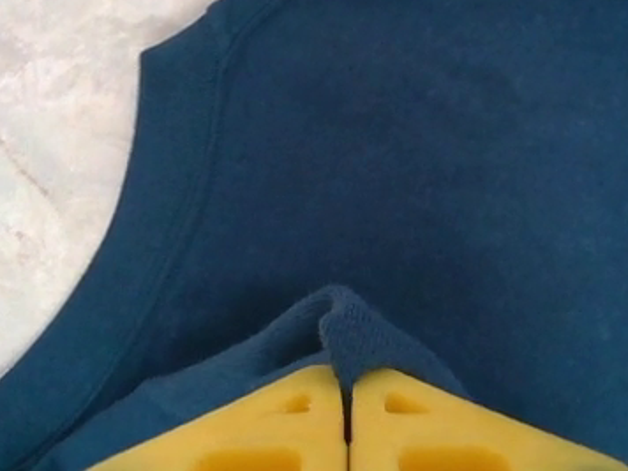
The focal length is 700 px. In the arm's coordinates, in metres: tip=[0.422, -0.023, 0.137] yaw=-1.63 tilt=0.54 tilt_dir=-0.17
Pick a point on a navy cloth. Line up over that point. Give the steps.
Navy cloth: at (496, 73)
Going straight down, the gripper lands at: (322, 296)
Error right in the image ~ 0.053 m
Error up in the image ~ 0.066 m
Image right, in the arm's axes = (cos(yaw), sin(yaw)) = (cos(-1.63), sin(-1.63)) = (-0.059, -0.998)
Image up, in the arm's axes = (-sin(yaw), cos(yaw)) = (0.998, -0.059)
Move = error right * image right + error up * image up = 0.053 * (-0.059, -0.998) + 0.066 * (0.998, -0.059) = (0.063, -0.057) m
Goal = tip + move = (0.422, -0.023) + (0.063, -0.057) = (0.485, -0.080) m
Length of the move = sqrt(0.063**2 + (-0.057)**2) = 0.085 m
Lined up to begin with (within 0.02 m)? 0.085 >= 0.02, so no
